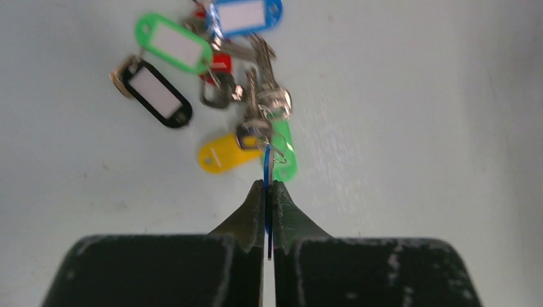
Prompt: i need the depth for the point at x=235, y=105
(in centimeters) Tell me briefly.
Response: Its depth is about 18.1 centimeters.

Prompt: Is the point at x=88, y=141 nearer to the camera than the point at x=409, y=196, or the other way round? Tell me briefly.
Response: The point at x=88, y=141.

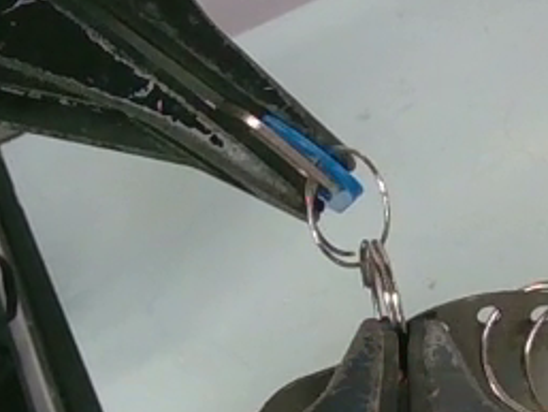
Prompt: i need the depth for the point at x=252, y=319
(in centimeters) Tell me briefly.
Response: Its depth is about 54.8 centimeters.

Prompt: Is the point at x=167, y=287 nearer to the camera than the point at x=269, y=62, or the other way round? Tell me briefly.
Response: The point at x=167, y=287.

